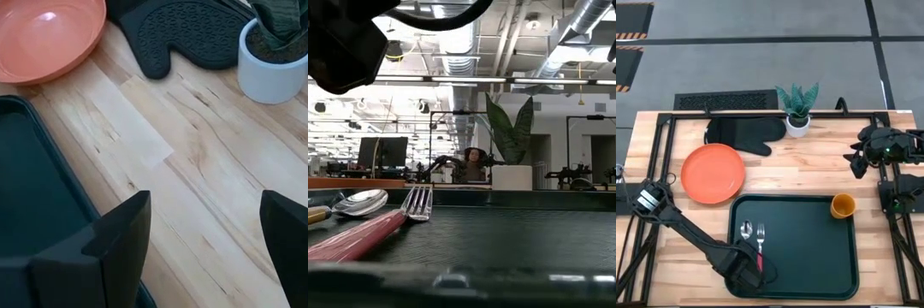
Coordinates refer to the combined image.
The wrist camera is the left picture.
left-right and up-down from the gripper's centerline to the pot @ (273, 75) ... right by 10.5 cm, then up by 2.8 cm
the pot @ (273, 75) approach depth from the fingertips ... 25.7 cm
